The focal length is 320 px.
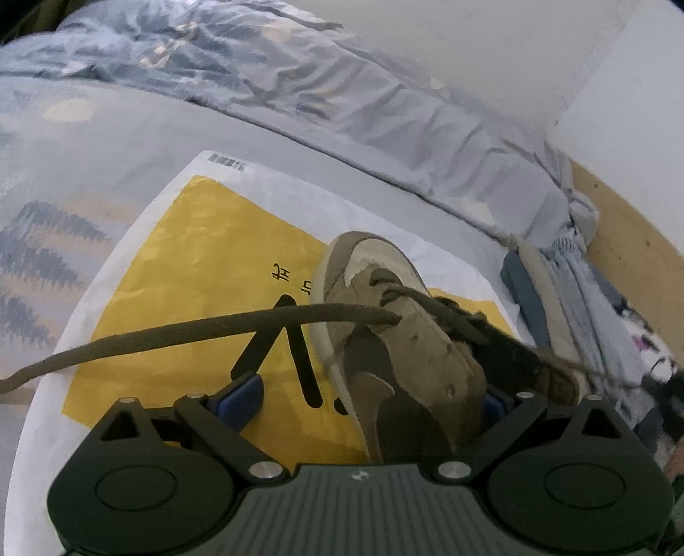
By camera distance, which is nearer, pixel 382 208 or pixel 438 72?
pixel 382 208

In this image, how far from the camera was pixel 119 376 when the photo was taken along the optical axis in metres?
0.099

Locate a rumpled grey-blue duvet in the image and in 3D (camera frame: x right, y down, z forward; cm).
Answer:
(299, 86), at (-13.0, -46.7, 57.8)

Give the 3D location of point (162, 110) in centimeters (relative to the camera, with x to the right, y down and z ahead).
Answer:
(-26.5, -25.5, 31.2)

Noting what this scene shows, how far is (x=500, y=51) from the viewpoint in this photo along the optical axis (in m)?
0.976

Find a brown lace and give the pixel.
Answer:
[193,338]

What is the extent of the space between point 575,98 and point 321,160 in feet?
5.163

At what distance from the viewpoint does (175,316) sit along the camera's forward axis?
139 millimetres

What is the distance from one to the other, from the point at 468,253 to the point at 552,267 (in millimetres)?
151

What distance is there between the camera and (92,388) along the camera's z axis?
0.285ft

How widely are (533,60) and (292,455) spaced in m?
1.681

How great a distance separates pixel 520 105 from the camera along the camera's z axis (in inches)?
45.75

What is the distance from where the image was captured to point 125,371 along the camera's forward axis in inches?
4.05

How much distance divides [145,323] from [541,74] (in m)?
1.712

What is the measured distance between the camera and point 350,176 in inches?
18.59

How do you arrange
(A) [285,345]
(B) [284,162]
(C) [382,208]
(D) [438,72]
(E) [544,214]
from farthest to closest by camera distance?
(D) [438,72] > (E) [544,214] > (C) [382,208] > (B) [284,162] > (A) [285,345]

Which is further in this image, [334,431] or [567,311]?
[567,311]

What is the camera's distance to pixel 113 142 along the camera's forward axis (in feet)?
0.717

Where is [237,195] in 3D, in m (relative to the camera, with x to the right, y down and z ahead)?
(-0.095, -0.081, 0.226)
